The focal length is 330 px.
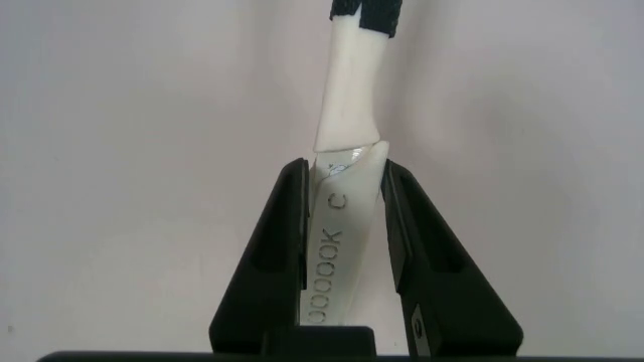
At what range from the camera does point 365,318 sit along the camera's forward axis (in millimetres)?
198

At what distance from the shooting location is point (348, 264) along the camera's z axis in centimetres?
12.1

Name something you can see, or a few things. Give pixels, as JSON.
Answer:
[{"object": "white utensil", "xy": [350, 91]}]

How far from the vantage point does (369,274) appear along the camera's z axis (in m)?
0.193

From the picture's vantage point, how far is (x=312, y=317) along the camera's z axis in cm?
13.0
